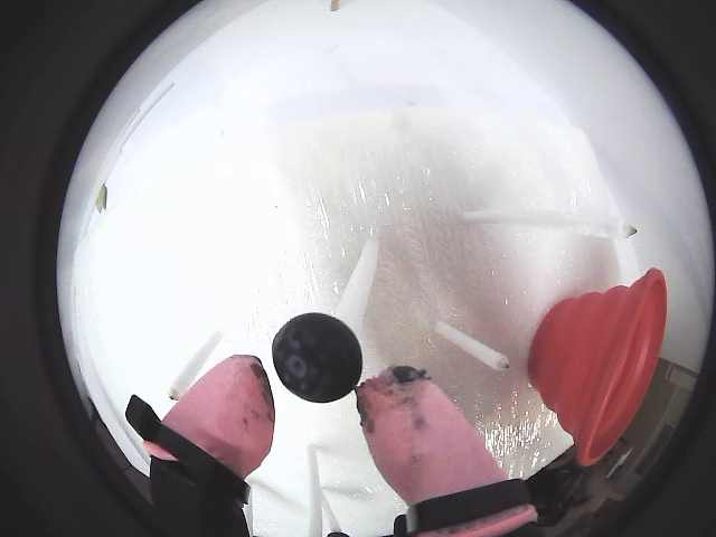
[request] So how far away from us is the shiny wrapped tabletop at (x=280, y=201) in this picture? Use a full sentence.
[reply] By my estimate, the shiny wrapped tabletop at (x=280, y=201) is 16.4 centimetres from the camera.
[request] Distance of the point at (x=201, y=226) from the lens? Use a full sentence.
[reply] By my estimate, the point at (x=201, y=226) is 16.1 centimetres from the camera.
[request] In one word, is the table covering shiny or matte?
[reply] Shiny
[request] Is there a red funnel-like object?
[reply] Yes, on the right
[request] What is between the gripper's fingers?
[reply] A dark, rounded object
